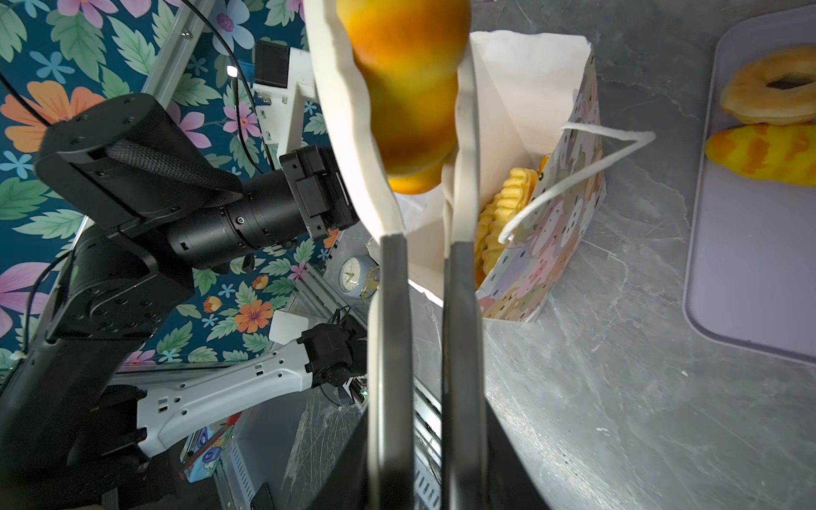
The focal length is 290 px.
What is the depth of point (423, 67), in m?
0.078
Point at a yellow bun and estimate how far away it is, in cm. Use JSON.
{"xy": [757, 103], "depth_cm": 31.2}
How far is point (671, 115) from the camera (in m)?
0.394
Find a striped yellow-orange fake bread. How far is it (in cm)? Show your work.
Pixel: (766, 153)
Endpoints: (760, 124), (760, 179)
Size in the image = 179 − 124 = 55 px
True size ≈ 5.7 cm
Distance = focal length × true size / size in the image = 290 × 5.7 / 55 = 30.1 cm
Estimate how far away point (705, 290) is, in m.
0.334
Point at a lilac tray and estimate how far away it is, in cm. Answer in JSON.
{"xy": [749, 300], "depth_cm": 31.2}
